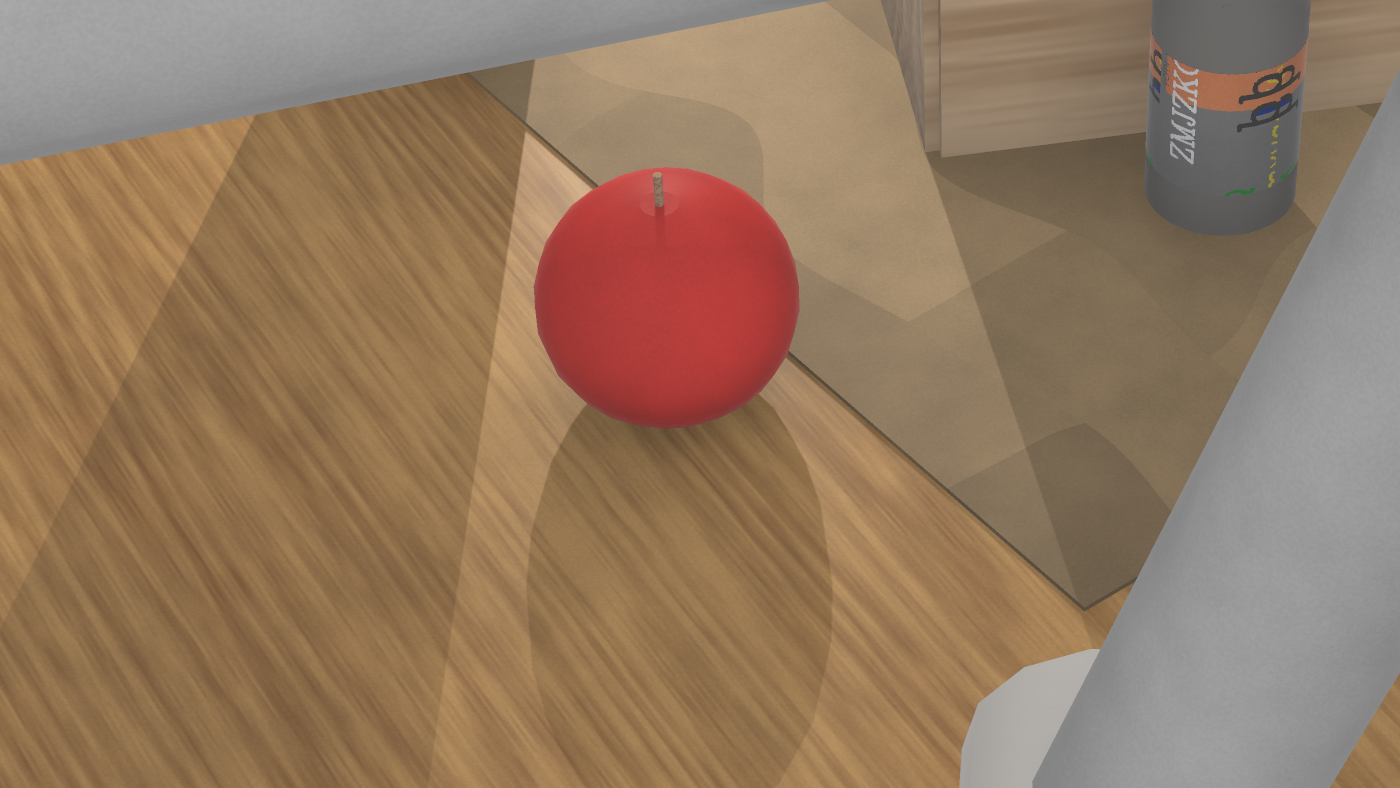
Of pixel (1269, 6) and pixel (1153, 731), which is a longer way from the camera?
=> Probably pixel (1269, 6).
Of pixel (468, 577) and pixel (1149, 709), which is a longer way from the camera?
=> Probably pixel (468, 577).
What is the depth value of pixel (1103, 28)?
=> Roughly 104.7 cm from the viewpoint.
